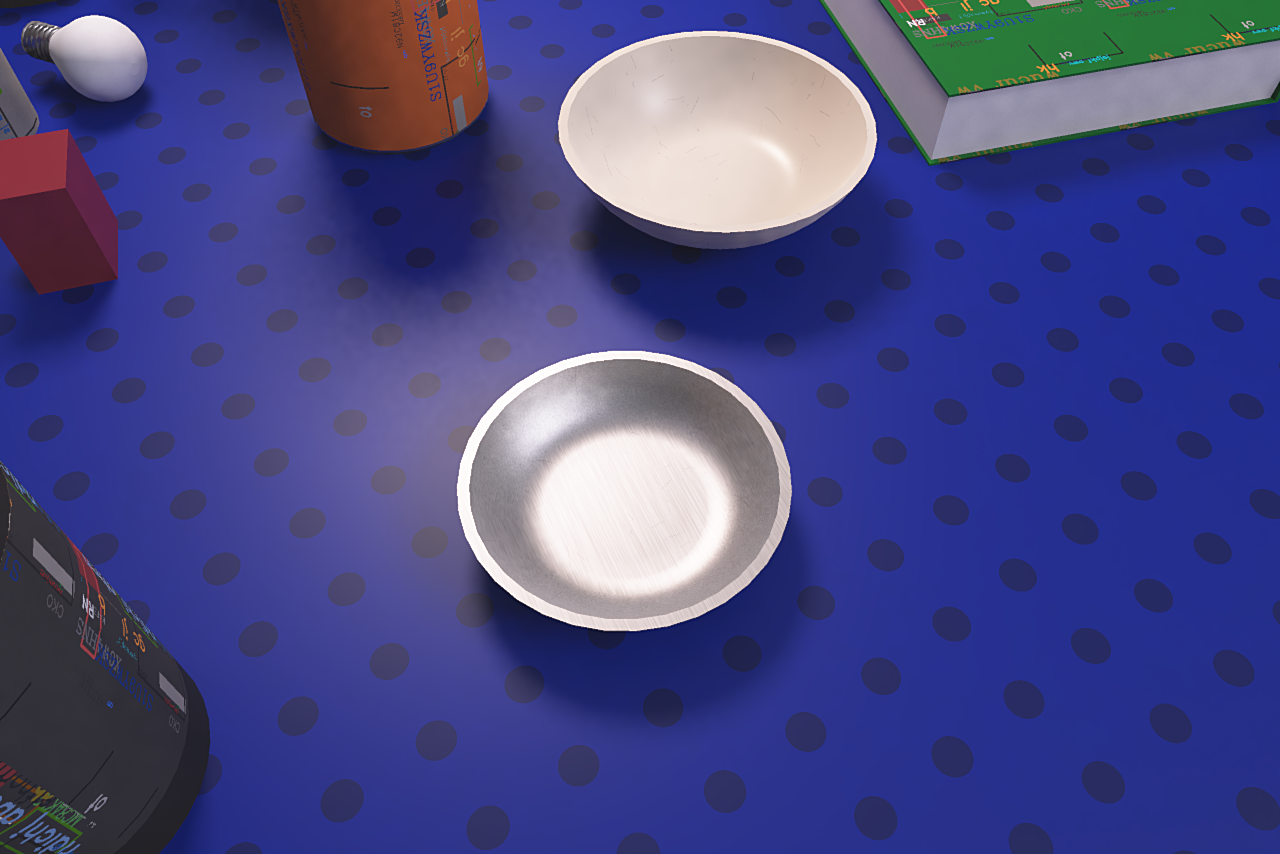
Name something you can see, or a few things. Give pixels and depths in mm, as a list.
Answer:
- bulb (91,55): 367 mm

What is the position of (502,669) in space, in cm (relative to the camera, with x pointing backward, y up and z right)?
(-25.5, -6.0, -3.4)

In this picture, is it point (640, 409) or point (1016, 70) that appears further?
point (1016, 70)

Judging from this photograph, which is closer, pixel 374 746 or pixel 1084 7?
pixel 374 746

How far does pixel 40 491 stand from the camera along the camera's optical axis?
0.286 meters

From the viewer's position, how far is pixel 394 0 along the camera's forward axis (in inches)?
12.68

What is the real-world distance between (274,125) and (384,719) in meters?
0.238

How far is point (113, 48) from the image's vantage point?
369mm

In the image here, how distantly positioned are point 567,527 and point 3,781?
137mm

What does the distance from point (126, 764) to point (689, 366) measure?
16.7 cm

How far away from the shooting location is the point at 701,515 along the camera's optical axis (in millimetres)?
277

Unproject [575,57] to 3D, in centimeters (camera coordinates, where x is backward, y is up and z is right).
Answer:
(-40.7, 14.6, -2.6)

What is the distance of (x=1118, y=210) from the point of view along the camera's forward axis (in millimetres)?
355

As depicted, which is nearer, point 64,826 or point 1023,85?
point 64,826

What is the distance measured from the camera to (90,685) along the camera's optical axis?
7.47 inches

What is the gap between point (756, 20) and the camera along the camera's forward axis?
42.3 centimetres

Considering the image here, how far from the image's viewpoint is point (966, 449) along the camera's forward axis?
11.62 inches

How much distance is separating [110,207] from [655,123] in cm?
18.9
